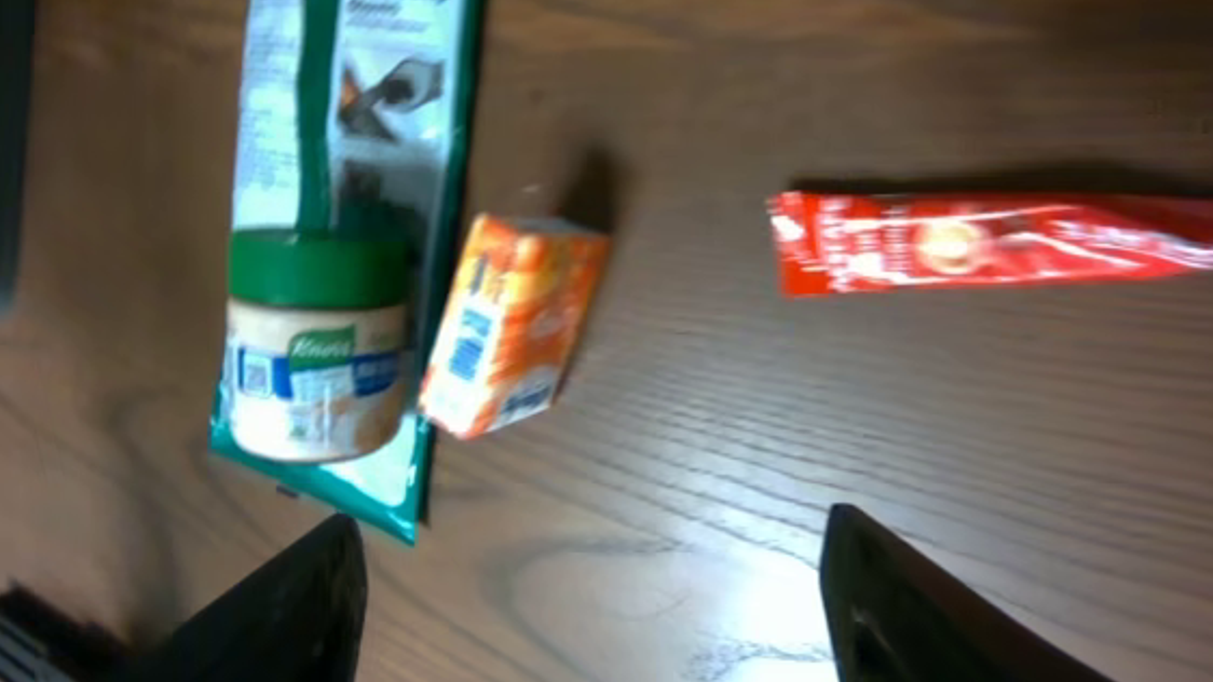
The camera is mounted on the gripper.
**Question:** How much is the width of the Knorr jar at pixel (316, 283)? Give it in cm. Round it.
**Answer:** 6 cm, roughly.

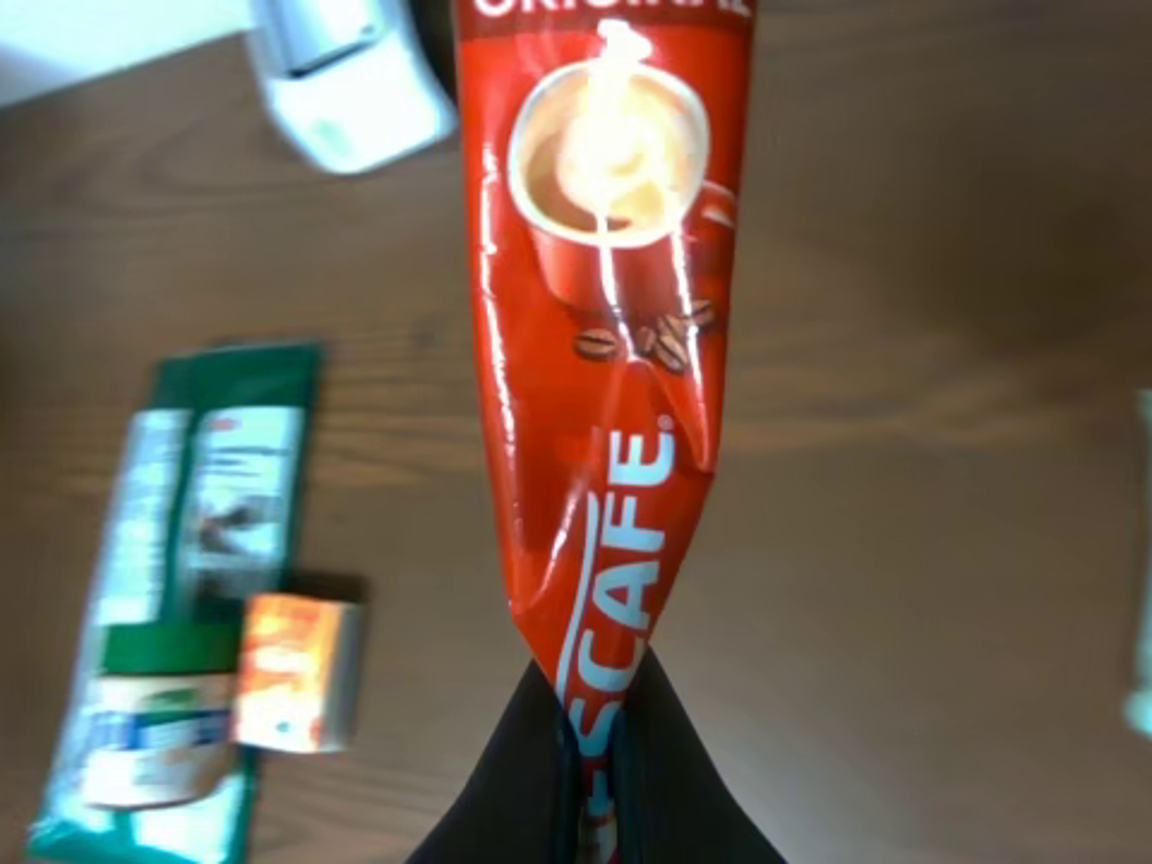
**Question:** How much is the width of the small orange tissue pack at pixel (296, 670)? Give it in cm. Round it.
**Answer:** 6 cm, roughly.

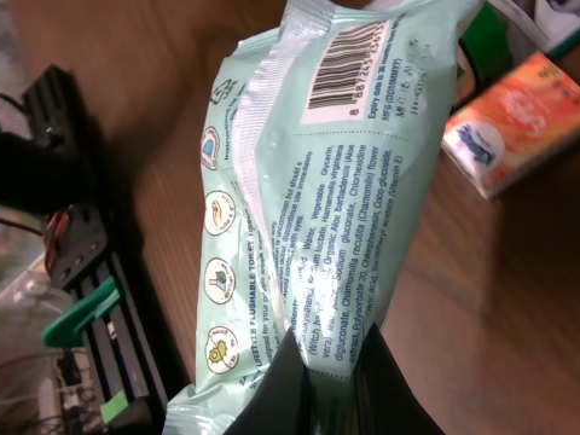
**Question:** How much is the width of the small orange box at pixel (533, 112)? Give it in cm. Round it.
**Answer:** 5 cm, roughly.

